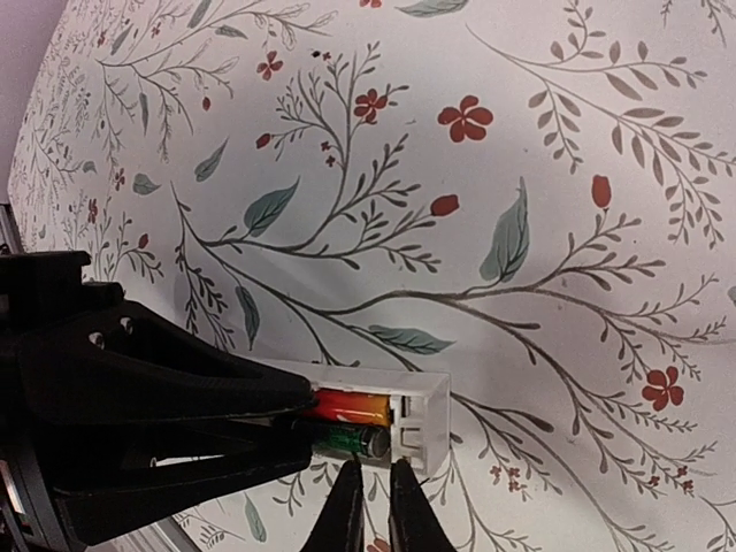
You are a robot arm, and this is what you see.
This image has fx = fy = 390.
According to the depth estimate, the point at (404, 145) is thirteen centimetres from the camera.
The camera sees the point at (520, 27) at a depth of eleven centimetres.
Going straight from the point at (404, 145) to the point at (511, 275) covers six centimetres.
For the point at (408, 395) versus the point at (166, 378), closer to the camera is the point at (166, 378).
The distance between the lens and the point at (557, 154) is eleven centimetres.
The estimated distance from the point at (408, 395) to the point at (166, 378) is seven centimetres.
